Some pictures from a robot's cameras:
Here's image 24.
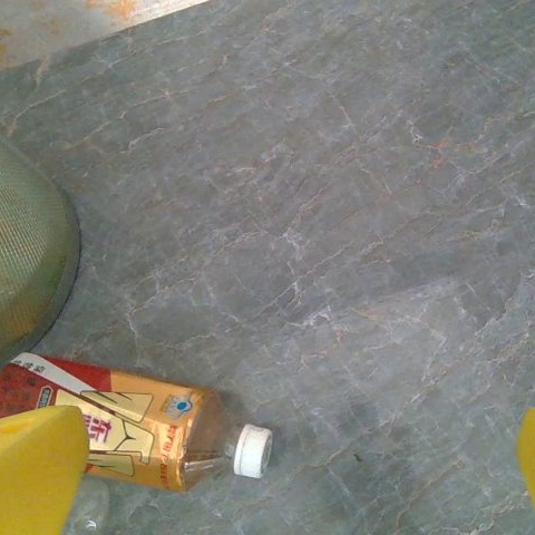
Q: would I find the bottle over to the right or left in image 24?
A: Left.
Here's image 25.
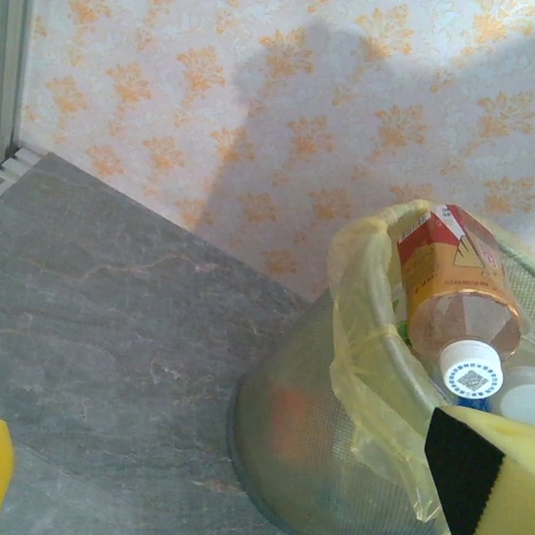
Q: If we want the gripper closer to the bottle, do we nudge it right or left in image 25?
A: Right.
